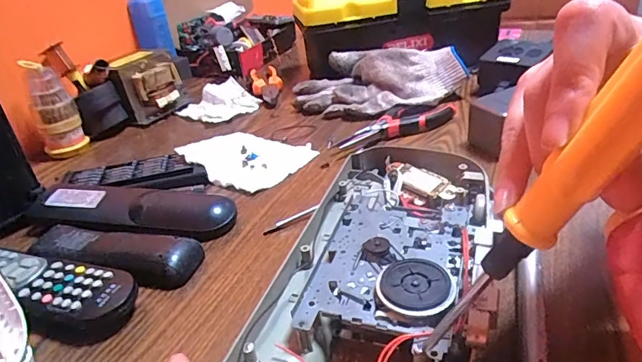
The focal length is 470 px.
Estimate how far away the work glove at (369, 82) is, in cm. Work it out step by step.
Edges: (292, 90), (467, 76)
Actual size across the line of sight ≈ 23.0 cm
Apparent size = sqrt((467 - 292)^2 + (90 - 76)^2) = 176 px
Depth = focal length * actual size / apparent size = 470 * 23.0 / 176 = 61.4 cm
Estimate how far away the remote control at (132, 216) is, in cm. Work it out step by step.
Edges: (36, 200), (235, 222)
Actual size across the line of sight ≈ 18.4 cm
Apparent size = sqrt((235 - 36)^2 + (222 - 200)^2) = 200 px
Depth = focal length * actual size / apparent size = 470 * 18.4 / 200 = 43.2 cm
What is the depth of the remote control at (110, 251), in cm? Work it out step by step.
Edges: (29, 248), (200, 265)
Actual size across the line of sight ≈ 14.3 cm
Apparent size = sqrt((200 - 29)^2 + (265 - 248)^2) = 172 px
Depth = focal length * actual size / apparent size = 470 * 14.3 / 172 = 39.1 cm
